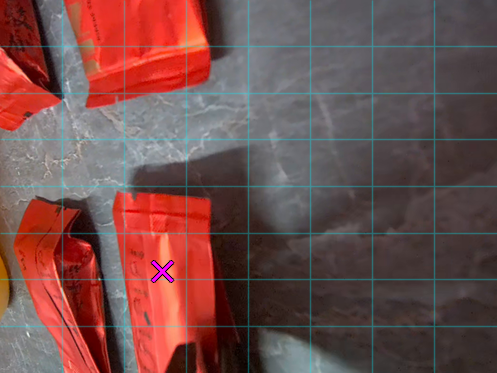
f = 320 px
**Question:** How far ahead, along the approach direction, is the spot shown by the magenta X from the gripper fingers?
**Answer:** 2.1 cm

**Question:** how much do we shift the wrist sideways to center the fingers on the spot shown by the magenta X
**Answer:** 1.5 cm left

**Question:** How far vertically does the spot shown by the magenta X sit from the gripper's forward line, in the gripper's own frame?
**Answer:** 1.5 cm up

